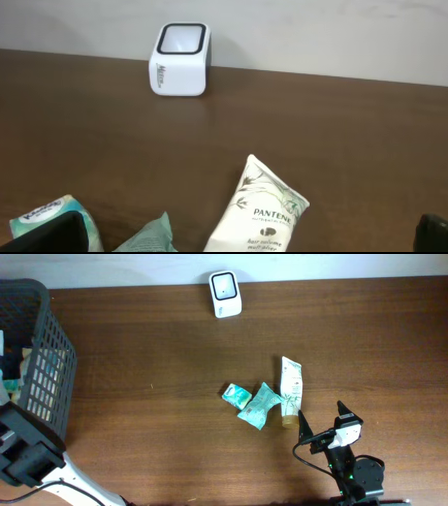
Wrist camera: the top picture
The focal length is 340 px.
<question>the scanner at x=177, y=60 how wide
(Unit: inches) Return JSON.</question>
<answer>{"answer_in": 3.5}</answer>
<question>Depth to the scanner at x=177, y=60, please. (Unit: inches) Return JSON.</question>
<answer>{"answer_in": 20.7}</answer>
